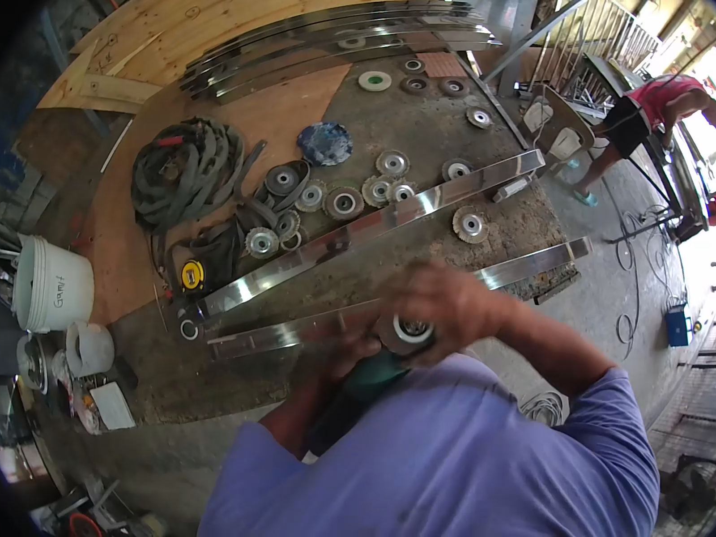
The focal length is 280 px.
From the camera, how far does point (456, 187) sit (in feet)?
7.54

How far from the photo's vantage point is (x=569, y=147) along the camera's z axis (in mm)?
1099

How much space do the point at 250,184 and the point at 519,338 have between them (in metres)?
0.66

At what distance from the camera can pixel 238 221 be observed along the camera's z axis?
581 mm

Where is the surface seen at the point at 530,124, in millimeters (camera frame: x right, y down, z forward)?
(922, -794, 1134)

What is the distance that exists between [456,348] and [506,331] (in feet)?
0.22

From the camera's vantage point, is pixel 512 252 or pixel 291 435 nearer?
pixel 291 435

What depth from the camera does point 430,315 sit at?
28.7 centimetres

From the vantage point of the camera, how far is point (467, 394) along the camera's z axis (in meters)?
0.28

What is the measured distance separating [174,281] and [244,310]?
23.3 centimetres

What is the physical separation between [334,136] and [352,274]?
359mm

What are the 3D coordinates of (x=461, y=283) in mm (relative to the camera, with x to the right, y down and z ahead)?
(119, 17, 302)

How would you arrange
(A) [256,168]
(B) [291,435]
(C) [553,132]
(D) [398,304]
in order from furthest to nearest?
1. (C) [553,132]
2. (A) [256,168]
3. (B) [291,435]
4. (D) [398,304]

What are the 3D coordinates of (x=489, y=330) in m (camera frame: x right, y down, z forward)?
(0.150, 0.072, 0.287)

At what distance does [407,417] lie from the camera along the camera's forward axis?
25.7 cm

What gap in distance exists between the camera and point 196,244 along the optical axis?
1.901 feet

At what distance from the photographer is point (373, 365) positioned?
0.34m

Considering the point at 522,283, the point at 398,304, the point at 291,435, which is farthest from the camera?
the point at 522,283

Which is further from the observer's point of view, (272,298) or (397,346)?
(272,298)

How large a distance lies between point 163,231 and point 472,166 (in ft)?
2.75

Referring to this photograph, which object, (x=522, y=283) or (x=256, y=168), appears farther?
(x=256, y=168)

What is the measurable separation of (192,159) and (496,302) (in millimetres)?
692

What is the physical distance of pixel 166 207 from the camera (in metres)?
0.55
